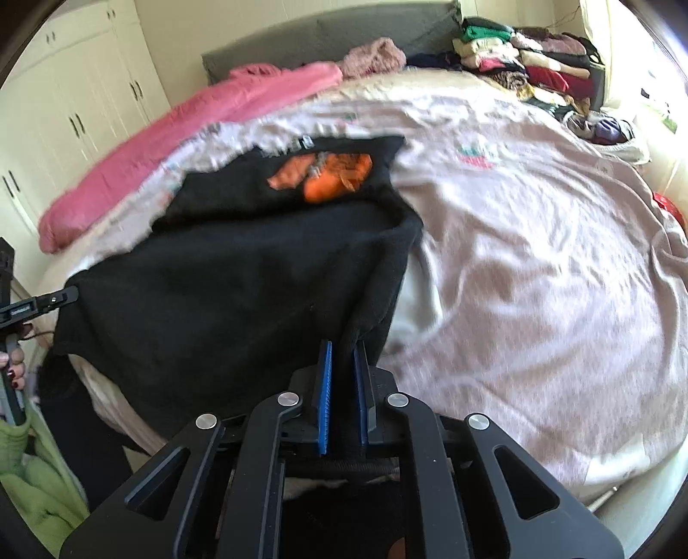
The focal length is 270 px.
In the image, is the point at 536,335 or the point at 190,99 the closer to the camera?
the point at 536,335

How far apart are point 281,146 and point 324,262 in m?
0.371

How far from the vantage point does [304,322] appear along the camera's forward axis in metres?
0.163

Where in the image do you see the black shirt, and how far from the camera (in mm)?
[241,275], 207 mm

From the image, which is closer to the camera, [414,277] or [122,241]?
[414,277]

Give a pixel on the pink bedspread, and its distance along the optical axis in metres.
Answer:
[537,267], 0.152 metres

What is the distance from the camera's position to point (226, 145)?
0.528 meters

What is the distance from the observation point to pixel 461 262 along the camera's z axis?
17.6cm

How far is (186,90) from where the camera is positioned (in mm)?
1836

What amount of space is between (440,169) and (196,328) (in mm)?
308

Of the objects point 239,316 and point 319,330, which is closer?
point 319,330

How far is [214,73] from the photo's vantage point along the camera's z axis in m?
1.576

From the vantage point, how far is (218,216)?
0.293m

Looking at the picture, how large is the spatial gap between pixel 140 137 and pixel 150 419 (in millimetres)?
1448

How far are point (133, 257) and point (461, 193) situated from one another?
41.0cm

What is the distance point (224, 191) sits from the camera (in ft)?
1.052

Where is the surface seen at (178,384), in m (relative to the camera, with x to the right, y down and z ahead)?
(-0.122, 0.076, 0.159)

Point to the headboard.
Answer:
(344, 30)

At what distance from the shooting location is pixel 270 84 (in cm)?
85.5

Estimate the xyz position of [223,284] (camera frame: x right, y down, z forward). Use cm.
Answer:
(-10.0, 0.1, 20.8)
